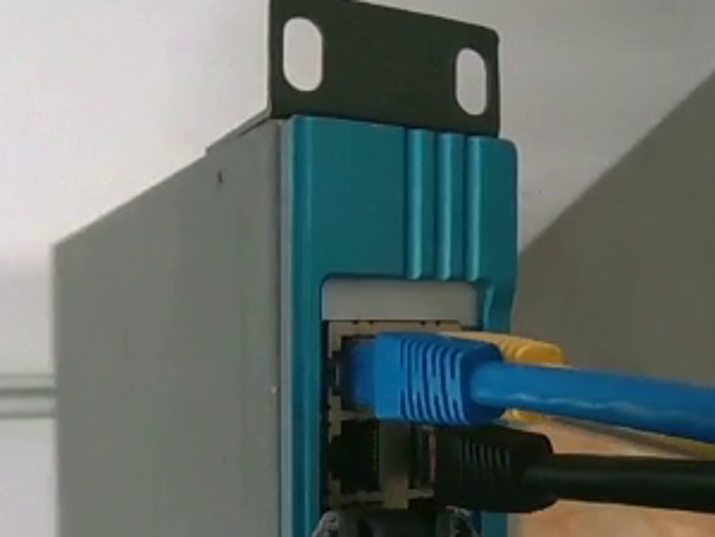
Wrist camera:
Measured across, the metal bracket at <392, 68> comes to 0.8 inches.
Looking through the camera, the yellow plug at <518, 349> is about 5.1 inches away.
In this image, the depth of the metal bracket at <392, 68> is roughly 6.2 inches.
